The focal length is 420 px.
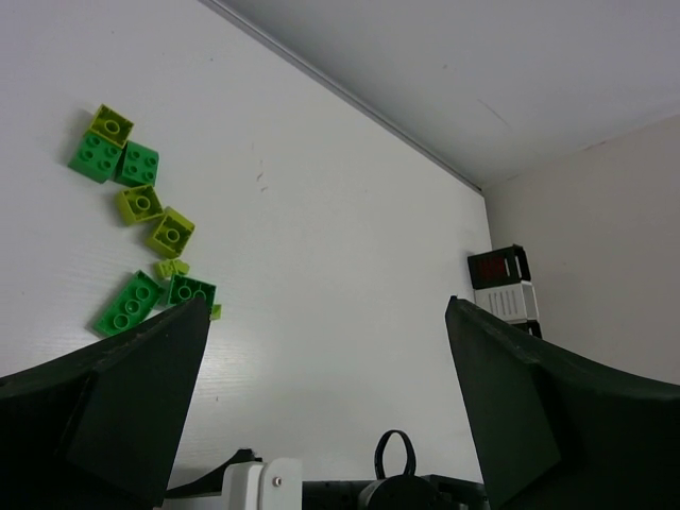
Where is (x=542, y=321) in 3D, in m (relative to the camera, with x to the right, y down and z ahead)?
(0.500, 0.166, 1.044)

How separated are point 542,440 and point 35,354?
1.215ft

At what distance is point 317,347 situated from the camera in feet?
1.78

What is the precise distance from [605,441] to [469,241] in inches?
38.10

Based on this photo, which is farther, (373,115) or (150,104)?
(373,115)

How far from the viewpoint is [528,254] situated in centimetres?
109.7

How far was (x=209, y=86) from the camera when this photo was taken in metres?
0.51

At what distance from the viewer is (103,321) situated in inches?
13.96

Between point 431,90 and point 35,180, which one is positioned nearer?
point 35,180

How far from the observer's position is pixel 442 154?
3.416 feet

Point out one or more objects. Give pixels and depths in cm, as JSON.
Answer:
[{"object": "nearer-back black bin", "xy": [497, 268], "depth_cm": 91.1}]

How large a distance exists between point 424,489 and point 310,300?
31.6 cm

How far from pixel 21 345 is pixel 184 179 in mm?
219

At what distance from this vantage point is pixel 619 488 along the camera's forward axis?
0.06 meters

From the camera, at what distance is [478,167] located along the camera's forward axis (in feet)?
3.65

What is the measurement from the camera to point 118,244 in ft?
1.27

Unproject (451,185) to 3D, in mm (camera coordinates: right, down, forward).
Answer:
(256, -167, 994)

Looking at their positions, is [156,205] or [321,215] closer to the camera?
[156,205]
